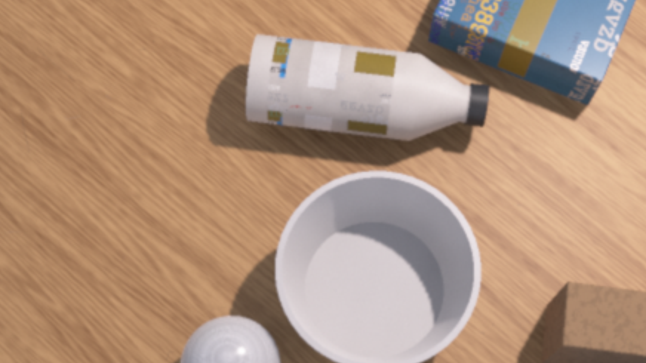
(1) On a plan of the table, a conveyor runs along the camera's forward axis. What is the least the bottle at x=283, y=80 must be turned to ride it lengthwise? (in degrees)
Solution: 82 deg
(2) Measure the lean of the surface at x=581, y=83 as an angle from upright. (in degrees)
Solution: 0 deg
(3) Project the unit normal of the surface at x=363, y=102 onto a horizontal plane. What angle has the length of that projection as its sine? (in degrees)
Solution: 38 deg
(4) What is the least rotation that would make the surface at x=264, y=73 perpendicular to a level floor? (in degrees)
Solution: 75 deg
